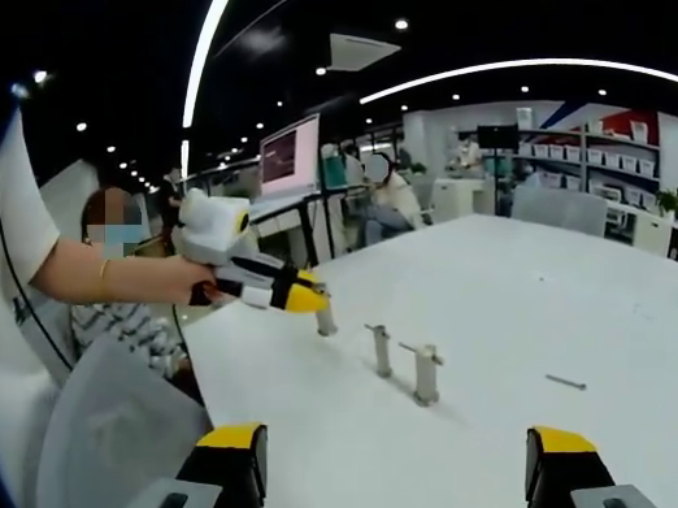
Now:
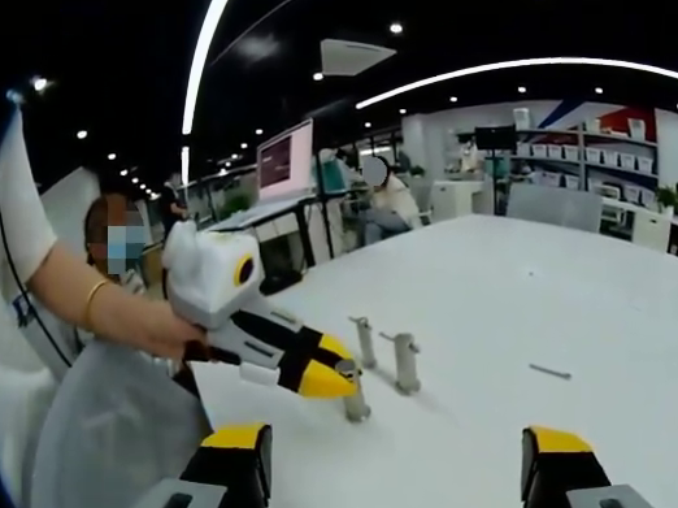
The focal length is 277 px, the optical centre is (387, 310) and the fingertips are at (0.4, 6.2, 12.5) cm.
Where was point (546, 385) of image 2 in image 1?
[560, 395]
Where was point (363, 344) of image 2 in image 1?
[379, 353]
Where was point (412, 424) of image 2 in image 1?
[425, 431]
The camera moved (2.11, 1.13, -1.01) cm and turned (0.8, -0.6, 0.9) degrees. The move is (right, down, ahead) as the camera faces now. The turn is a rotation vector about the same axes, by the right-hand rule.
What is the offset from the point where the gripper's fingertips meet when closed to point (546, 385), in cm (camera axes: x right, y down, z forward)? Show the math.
In image 1: (560, 395)
Lens distortion: too large to triangulate
Depth by eye ≈ 25.4 cm
Right of the camera ≈ 17.1 cm
Down from the camera ≈ 8.2 cm
From the fingertips = (right, down, depth) - fingertips = (17.1, 8.2, 25.4) - (0.4, 6.2, 12.5) = (16.7, 2.0, 12.9) cm
Between the fingers? no
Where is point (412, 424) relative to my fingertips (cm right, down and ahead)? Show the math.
In image 1: (425, 431)
Lens distortion: too large to triangulate
Depth by eye ≈ 24.2 cm
Right of the camera ≈ 2.3 cm
Down from the camera ≈ 10.6 cm
From the fingertips = (right, down, depth) - fingertips = (2.3, 10.6, 24.2) - (0.4, 6.2, 12.5) = (1.9, 4.4, 11.7) cm
Between the fingers? no
